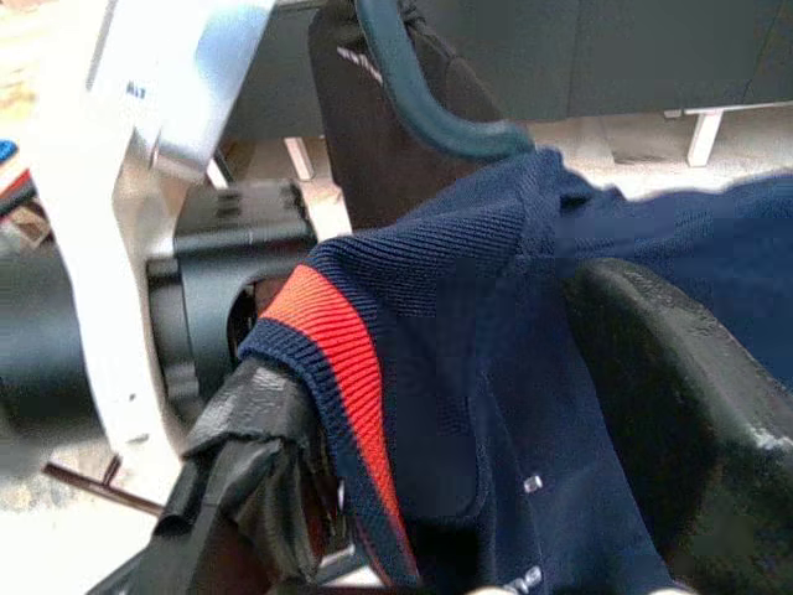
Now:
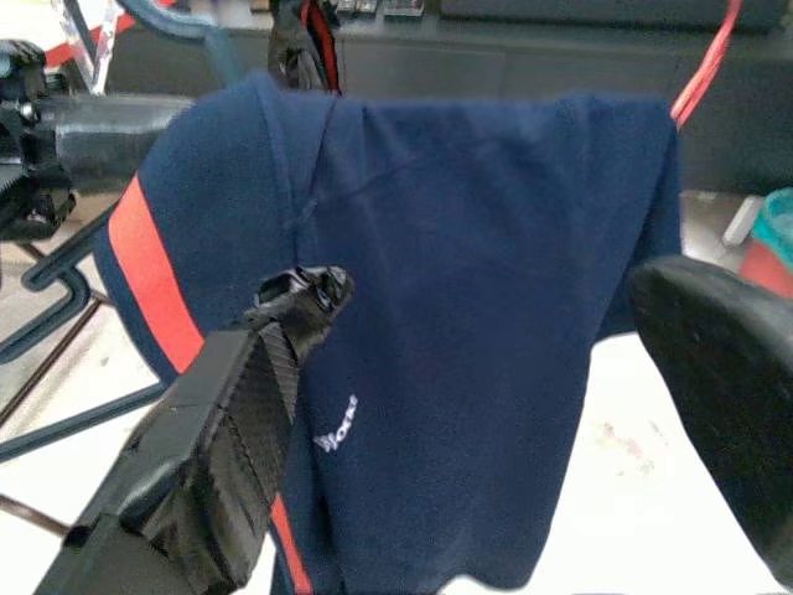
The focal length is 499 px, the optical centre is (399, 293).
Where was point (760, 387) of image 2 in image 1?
on the gripper
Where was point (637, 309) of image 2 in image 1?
on the gripper
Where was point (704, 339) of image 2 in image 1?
on the gripper
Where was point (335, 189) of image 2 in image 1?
hidden
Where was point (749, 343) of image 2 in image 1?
on the gripper
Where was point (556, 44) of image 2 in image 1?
out of view
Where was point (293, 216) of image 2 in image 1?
hidden
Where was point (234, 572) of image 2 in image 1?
on the gripper
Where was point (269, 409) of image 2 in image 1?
on the gripper
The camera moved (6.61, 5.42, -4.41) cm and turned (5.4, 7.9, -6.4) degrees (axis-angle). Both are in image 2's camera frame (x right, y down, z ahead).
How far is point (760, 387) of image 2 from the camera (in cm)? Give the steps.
Same point in image 1: it moves with the camera, so can't triangulate
Estimated depth ≈ 6.8 cm
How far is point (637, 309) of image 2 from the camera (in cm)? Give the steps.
Same point in image 1: it moves with the camera, so can't triangulate
Estimated depth ≈ 9.8 cm
